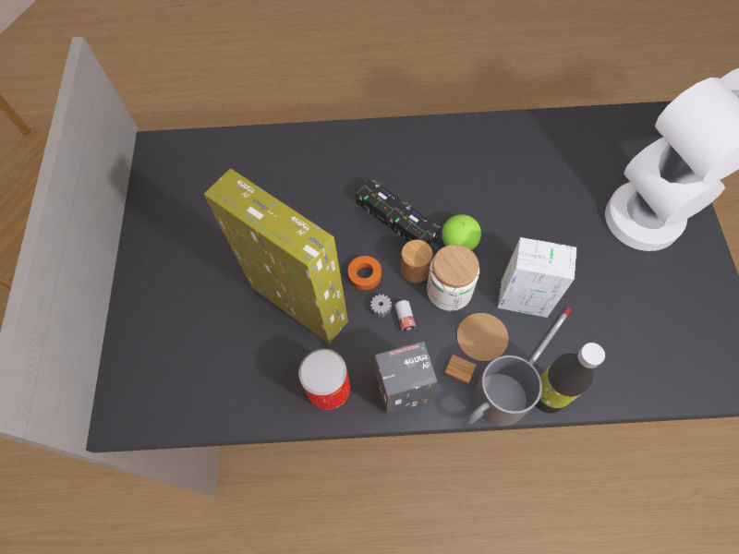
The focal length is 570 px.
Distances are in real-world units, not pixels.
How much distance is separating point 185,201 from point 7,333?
0.456m

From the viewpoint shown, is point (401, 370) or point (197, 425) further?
point (197, 425)

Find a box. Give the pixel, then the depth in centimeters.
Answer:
[282, 254], 76.0 centimeters

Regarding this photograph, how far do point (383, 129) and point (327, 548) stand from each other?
1.157 metres

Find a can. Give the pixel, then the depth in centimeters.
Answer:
(324,379), 87.0 centimeters

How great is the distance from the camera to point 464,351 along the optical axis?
0.993 meters

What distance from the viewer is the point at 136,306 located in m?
1.051

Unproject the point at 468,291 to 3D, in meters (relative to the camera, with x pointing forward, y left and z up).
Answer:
(0.964, -0.169, -0.024)

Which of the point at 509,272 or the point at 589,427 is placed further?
the point at 589,427

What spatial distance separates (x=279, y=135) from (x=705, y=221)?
0.874 meters

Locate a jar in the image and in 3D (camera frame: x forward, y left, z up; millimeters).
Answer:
(453,277), at (937, -138, -1)

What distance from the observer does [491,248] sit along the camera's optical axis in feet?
3.552

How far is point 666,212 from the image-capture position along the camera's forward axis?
0.951 metres

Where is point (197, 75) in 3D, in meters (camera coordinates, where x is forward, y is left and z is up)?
(2.380, 0.724, 0.848)

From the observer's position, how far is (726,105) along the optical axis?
822 mm

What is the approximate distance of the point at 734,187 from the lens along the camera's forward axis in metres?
2.071

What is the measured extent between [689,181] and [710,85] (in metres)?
0.151

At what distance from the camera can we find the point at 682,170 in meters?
0.903

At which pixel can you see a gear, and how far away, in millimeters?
(381, 306), 1017 millimeters

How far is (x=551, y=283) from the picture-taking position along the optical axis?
0.903m

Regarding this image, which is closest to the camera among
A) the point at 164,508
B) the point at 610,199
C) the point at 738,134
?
the point at 738,134
